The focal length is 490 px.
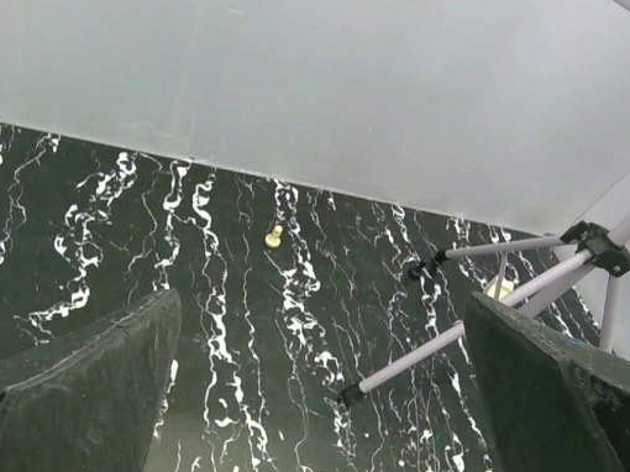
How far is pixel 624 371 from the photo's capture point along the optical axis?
8.5 cm

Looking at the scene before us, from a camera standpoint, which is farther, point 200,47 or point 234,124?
point 234,124

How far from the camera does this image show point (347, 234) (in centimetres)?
76.3

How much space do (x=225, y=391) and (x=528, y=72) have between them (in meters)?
0.62

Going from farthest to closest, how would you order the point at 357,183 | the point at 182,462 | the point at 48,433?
the point at 357,183
the point at 182,462
the point at 48,433

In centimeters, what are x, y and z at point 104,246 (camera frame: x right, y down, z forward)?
(-24.8, 1.3, 57.4)

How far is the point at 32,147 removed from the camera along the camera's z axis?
63.3cm

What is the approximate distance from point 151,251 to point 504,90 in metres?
0.57

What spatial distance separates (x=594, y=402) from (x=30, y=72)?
0.70 meters

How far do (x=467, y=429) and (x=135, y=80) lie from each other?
61.9cm

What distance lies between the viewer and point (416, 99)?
727 mm

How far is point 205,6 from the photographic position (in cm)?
58.6

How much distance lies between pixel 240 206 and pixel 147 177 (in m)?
0.13

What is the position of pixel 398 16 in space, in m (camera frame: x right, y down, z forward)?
(0.109, -0.286, 0.631)

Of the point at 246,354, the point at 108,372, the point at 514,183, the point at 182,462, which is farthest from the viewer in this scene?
the point at 514,183

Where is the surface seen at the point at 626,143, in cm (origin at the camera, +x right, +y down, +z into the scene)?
(57.3, -16.9, 86.7)

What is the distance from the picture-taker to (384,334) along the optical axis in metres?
0.65

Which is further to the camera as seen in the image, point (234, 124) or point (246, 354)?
point (234, 124)

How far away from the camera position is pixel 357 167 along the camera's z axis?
0.80 m

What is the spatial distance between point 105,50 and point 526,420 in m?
0.65

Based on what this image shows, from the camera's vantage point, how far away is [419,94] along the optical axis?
28.35 inches

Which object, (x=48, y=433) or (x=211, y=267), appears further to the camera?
(x=211, y=267)

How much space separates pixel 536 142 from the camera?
827 millimetres
